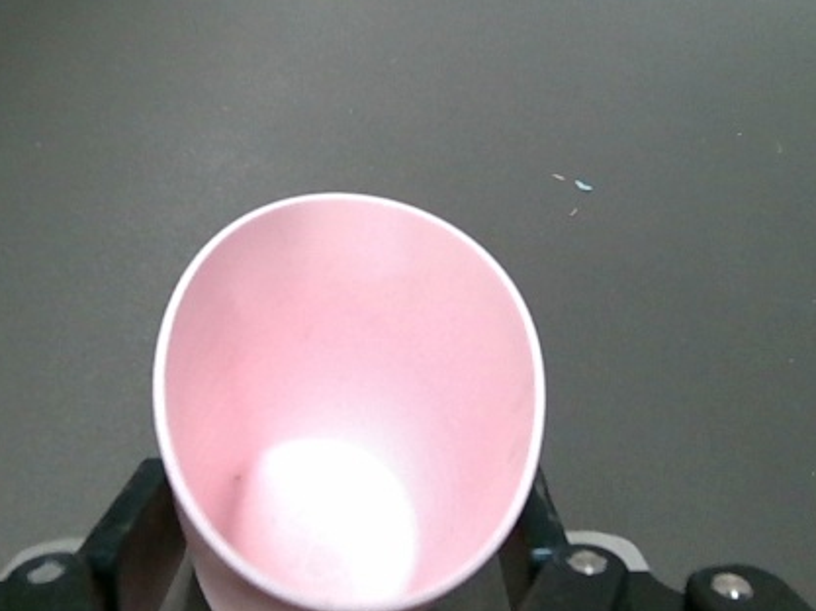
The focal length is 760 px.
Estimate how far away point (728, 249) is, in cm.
30.8
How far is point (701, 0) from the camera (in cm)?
47.1
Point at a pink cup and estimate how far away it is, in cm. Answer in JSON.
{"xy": [351, 375], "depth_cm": 18.1}
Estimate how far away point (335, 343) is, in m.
0.175
